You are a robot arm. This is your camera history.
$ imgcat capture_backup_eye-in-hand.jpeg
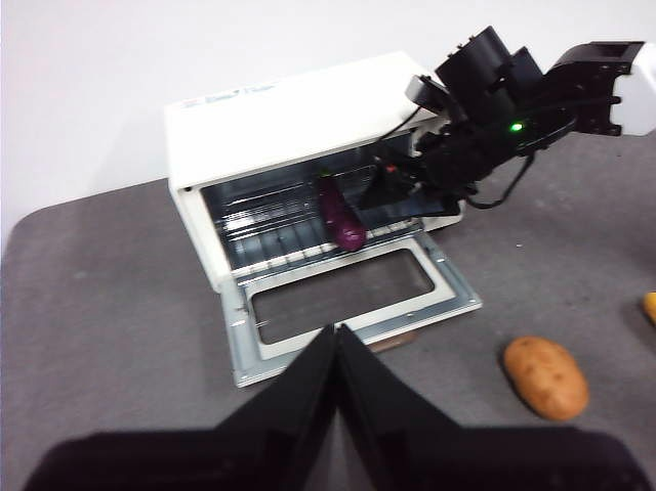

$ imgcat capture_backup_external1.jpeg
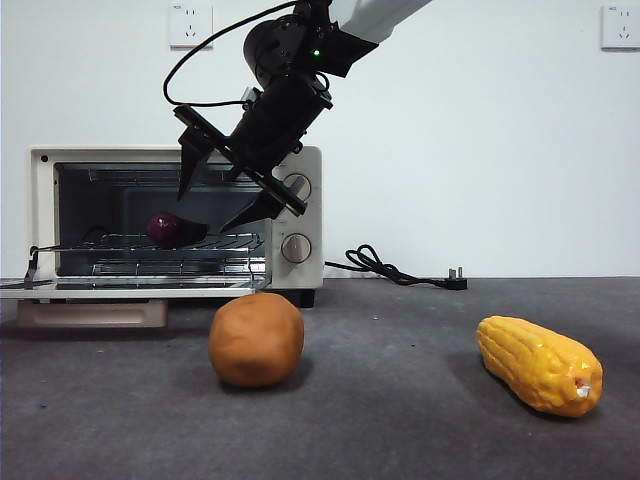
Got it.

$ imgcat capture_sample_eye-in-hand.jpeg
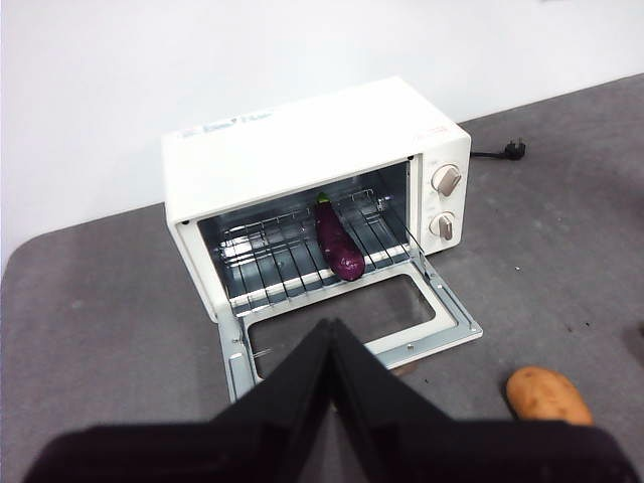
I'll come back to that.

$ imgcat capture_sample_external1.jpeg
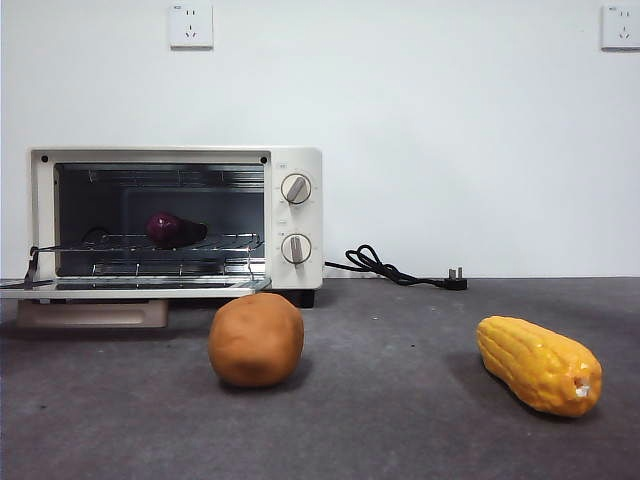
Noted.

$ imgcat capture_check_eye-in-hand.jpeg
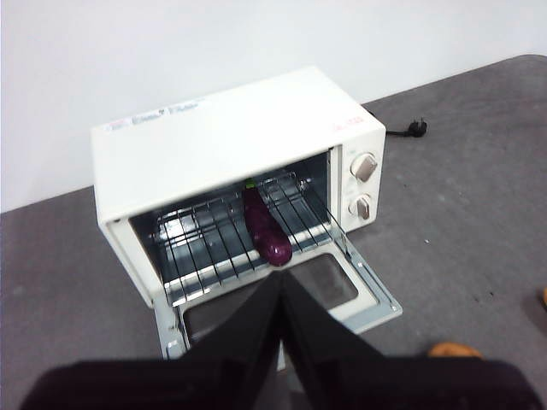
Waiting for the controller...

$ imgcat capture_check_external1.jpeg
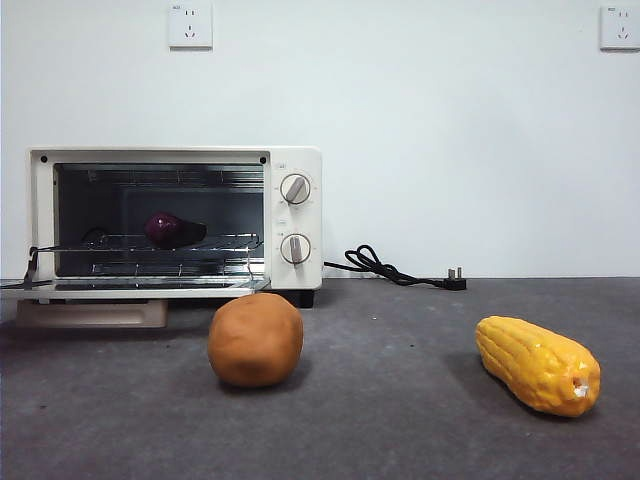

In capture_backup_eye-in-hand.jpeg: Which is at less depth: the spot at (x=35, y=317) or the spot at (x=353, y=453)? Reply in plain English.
The closer one is the spot at (x=353, y=453).
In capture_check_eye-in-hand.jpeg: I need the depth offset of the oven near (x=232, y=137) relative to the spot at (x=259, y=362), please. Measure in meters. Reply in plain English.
Close to 0.418 metres.
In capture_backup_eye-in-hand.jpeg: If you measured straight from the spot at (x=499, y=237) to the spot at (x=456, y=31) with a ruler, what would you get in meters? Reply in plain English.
About 0.437 metres apart.
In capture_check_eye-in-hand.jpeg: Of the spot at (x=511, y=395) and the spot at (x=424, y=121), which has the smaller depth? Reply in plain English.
The spot at (x=511, y=395) is in front.
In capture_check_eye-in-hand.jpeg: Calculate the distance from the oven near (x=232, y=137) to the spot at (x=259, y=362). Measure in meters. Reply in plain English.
approx 0.440 metres
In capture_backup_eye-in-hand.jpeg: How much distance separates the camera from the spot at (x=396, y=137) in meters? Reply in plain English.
Maybe 0.604 metres.
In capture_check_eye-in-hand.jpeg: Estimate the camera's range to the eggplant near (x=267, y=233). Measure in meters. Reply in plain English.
The depth is 0.496 metres.
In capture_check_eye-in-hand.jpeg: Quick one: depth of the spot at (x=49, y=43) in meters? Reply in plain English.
0.618 metres, roughly.
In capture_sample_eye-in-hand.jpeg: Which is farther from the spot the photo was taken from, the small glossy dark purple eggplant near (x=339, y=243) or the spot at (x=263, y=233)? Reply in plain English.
Farther: the spot at (x=263, y=233)
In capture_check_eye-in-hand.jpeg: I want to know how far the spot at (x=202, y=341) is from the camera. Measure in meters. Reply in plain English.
0.086 metres or so.
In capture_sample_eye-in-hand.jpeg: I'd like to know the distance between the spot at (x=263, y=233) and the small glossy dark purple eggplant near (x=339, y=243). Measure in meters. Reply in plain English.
0.191 metres
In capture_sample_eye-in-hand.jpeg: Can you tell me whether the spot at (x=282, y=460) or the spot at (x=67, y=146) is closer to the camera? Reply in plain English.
The spot at (x=282, y=460) is closer to the camera.
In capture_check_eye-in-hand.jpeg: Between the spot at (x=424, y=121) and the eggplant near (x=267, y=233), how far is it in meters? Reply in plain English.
The distance is about 0.529 metres.
